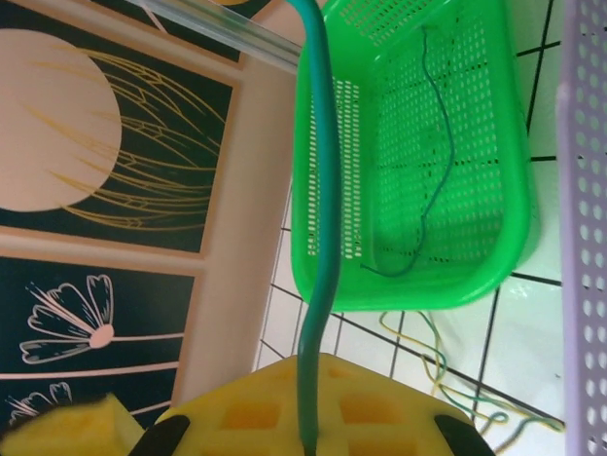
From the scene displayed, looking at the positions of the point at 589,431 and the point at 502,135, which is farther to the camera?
the point at 502,135

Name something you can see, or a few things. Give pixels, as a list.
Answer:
- green basket (417, 277)
- green cable (328, 189)

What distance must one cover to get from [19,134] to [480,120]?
1.979ft

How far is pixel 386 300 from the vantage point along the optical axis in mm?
310

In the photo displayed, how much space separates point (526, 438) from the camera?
0.970ft

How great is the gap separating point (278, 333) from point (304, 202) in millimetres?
273

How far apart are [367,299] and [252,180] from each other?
1.469 feet

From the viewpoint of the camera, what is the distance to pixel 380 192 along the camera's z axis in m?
0.473

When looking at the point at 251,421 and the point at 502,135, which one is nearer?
the point at 251,421

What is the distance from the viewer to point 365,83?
1.712 feet

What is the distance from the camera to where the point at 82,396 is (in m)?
0.613

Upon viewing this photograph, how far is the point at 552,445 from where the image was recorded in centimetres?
28.1

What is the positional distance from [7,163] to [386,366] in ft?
1.907

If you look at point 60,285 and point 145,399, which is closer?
point 60,285

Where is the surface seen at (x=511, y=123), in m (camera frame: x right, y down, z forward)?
(0.133, -0.067, 0.246)

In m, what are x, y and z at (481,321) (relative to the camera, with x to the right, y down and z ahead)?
(0.159, 0.083, 0.342)

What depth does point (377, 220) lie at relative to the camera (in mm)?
468

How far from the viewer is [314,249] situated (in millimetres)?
444
